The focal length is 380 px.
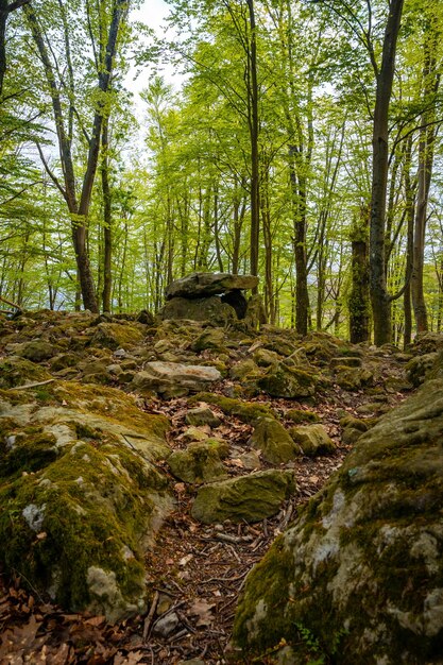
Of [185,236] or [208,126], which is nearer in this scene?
[208,126]

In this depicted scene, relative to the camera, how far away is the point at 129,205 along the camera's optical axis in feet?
49.9

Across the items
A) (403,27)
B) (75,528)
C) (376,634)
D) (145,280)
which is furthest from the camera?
(145,280)

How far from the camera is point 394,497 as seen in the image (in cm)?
151

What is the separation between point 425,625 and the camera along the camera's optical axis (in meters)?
1.14

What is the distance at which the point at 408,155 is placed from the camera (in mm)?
14086

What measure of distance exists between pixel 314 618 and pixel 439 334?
331 inches

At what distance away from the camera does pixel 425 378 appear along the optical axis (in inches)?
208

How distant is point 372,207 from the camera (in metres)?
8.30

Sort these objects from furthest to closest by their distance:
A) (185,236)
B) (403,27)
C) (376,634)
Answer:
(185,236)
(403,27)
(376,634)

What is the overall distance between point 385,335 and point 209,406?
581cm

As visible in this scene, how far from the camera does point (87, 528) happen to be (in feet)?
7.02

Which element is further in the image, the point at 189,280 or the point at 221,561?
the point at 189,280

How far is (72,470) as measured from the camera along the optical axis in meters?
2.47

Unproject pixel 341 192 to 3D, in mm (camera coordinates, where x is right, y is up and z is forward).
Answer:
(5283, 6147, 16734)

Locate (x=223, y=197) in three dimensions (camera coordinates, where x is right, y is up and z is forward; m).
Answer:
(0.11, 6.77, 19.02)

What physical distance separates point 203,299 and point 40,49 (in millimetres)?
10091

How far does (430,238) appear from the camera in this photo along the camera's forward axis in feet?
89.0

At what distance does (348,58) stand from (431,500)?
10.3 m

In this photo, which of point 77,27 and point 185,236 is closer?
point 77,27

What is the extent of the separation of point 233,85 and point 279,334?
779cm

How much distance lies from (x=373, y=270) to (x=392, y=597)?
809cm

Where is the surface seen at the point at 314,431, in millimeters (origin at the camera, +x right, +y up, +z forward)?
(1000, -1062, 4066)
